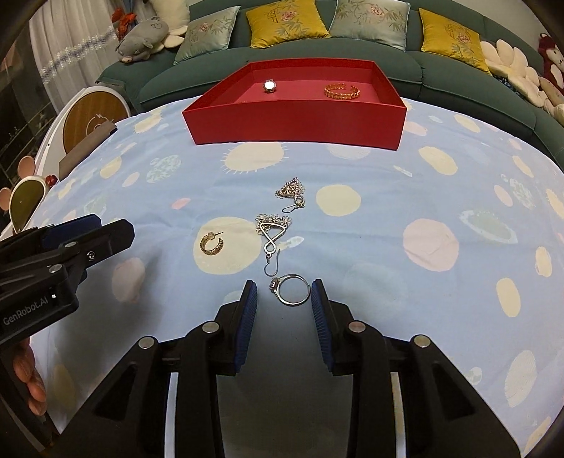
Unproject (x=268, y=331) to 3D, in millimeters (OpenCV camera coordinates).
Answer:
(-8, 58, 116)

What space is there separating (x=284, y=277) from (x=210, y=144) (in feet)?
0.64

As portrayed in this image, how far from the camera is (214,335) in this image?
0.233 ft

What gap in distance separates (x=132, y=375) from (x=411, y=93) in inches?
38.95

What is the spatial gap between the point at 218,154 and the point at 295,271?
0.527ft

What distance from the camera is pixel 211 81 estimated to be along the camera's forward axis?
773 mm

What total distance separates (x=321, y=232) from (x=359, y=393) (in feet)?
0.37

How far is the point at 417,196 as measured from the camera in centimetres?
15.8

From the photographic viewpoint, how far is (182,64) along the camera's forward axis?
0.87m

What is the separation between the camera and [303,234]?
0.15 meters

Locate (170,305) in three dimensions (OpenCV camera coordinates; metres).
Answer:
(-0.077, 0.053, 0.131)

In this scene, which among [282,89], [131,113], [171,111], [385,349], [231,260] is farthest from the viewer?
[131,113]

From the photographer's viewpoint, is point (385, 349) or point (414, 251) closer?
point (385, 349)

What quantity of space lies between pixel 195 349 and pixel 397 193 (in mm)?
175

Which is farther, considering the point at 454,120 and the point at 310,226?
the point at 454,120

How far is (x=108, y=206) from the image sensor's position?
21.3cm

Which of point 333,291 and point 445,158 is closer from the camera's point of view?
point 333,291

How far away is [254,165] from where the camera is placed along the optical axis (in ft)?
0.67

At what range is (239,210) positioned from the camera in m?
0.17

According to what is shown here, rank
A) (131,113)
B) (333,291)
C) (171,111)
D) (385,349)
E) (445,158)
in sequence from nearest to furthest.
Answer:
(385,349), (333,291), (445,158), (171,111), (131,113)

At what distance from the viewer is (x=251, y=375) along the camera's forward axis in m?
0.10

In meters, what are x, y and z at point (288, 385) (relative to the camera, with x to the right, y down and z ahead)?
(0.004, 0.083, 0.096)

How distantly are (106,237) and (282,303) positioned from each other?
0.11m
